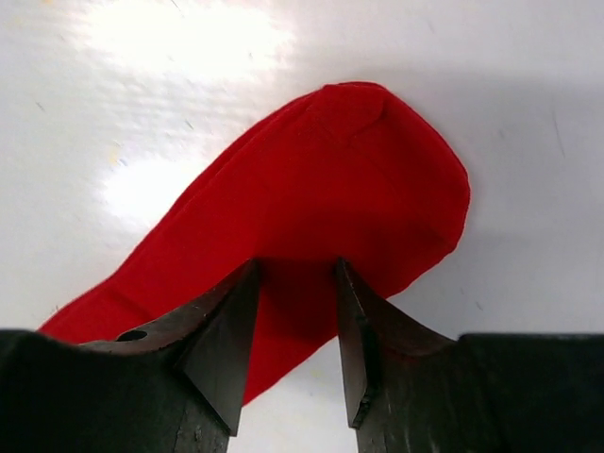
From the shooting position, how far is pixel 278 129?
12.7 centimetres

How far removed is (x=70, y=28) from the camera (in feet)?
0.428

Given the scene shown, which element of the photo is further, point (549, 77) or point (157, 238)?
point (157, 238)

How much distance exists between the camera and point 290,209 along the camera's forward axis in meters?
0.134

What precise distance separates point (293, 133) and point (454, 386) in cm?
10.4

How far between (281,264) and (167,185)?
0.181 feet

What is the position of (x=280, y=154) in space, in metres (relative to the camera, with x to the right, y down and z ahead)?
(-0.010, -0.024, 0.129)

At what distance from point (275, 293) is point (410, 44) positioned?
0.102 metres

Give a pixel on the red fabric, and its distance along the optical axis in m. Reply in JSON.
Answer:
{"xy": [321, 178], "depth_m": 0.129}

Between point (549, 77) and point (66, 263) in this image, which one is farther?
point (66, 263)

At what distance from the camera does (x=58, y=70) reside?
0.135m

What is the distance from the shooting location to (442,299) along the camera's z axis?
0.152 metres

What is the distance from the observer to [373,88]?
0.403ft

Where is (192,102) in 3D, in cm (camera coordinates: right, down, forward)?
(-4.3, -4.5, 13.5)

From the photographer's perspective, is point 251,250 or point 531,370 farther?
point 251,250

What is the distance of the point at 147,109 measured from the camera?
0.450 feet

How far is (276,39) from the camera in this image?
126 mm

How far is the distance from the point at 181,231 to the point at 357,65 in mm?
88
